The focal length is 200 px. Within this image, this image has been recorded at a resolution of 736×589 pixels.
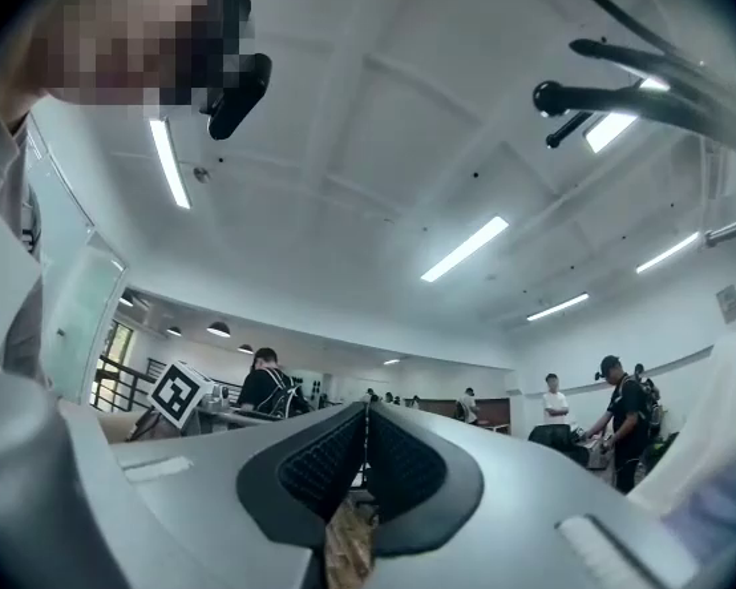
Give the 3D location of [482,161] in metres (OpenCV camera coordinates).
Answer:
(1.247, -1.474, 1.813)

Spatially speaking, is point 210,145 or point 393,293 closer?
point 210,145

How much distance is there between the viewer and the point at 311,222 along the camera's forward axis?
2.929 m

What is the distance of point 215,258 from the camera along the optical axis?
2617 mm

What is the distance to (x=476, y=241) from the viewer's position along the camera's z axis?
1.763 metres

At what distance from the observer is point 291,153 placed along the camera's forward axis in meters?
2.053

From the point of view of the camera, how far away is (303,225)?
298.1cm

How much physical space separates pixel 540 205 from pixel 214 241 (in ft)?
15.259

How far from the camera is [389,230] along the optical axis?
114.59 inches

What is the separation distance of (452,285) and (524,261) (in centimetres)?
130.4

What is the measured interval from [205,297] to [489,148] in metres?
3.939

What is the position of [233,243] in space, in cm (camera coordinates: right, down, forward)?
(-212.2, -81.6, 280.2)

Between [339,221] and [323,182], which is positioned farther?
[339,221]

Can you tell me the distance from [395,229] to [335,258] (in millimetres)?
1138

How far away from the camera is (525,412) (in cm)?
342.5

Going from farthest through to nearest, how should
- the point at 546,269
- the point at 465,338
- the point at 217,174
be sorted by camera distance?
the point at 465,338
the point at 546,269
the point at 217,174

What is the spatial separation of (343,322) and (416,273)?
1.608 metres

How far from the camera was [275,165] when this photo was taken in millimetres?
2175

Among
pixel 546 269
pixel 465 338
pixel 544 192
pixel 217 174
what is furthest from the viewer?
pixel 465 338

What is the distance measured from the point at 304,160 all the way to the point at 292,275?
1.642 meters

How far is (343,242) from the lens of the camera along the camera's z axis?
3207mm

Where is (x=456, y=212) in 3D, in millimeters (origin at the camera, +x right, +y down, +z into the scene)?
(1165, -1104, 2450)
